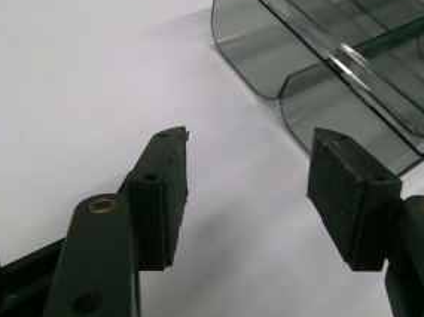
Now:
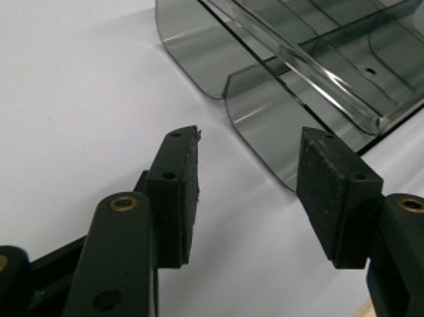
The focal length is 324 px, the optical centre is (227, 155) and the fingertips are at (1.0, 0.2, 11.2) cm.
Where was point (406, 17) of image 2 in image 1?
out of view
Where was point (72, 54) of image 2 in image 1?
[129, 53]
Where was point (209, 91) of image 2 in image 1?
[263, 91]
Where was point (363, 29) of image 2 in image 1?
[412, 32]
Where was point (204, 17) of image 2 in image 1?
[262, 16]
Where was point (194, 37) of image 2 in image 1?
[249, 38]
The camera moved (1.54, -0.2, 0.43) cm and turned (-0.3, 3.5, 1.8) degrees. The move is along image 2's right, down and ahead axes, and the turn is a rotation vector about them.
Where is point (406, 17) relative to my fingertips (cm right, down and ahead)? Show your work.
In image 1: out of view, so can't triangulate
Depth by eye ≈ 22.9 cm
Right of the camera ≈ 12.8 cm
Down from the camera ≈ -9.9 cm
From the fingertips = (right, down, depth) - fingertips = (12.8, -9.9, 22.9) - (1.0, 0.2, 11.2) = (11.8, -10.1, 11.7) cm
Between the fingers? no
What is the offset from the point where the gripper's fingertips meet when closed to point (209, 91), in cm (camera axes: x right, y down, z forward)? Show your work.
In image 1: (263, 91)
Lens distortion: small
With the camera's turn undone = (263, 91) rotated by (0.3, -3.5, -1.8) degrees = (241, 89)
Disparity in x = 241 - 209 = 32 px
Pixels from centre = 241 - 227 = 14 px
Depth = (focal length * move right - pixels from centre * move ahead) / disparity = (324 * 1.54 - 14 * 0.43) / 32 = (498.96 - 6.02) / 32 = 492.94 / 32 = 15.4 cm
Right of the camera = (x - centre x) * depth / focal length = (209 - 227) * 15.4 / 324 = -0.9 cm
Down from the camera = (y - centre y) * depth / focal length = (91 - 155) * 15.4 / 324 = -3.0 cm
From the fingertips = (right, down, depth) - fingertips = (-0.9, -3.0, 15.4) - (1.0, 0.2, 11.2) = (-1.9, -3.2, 4.2) cm
Between the fingers? no
